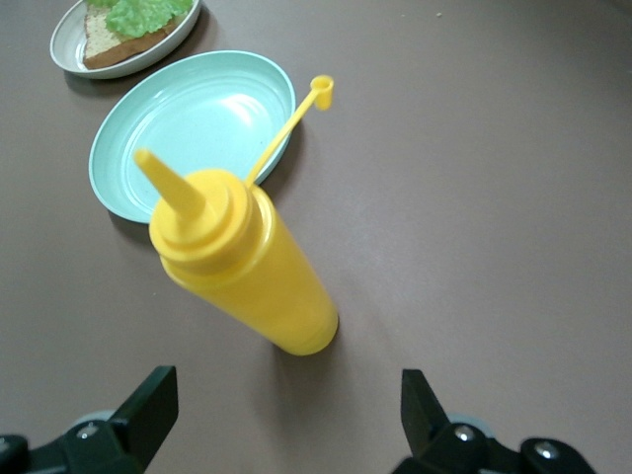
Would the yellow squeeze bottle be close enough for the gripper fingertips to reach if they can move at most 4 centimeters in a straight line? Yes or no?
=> no
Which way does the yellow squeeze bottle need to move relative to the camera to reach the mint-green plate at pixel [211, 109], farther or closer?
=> farther
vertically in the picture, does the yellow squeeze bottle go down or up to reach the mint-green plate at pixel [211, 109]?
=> up
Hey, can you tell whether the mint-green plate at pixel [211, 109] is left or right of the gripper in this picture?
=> left
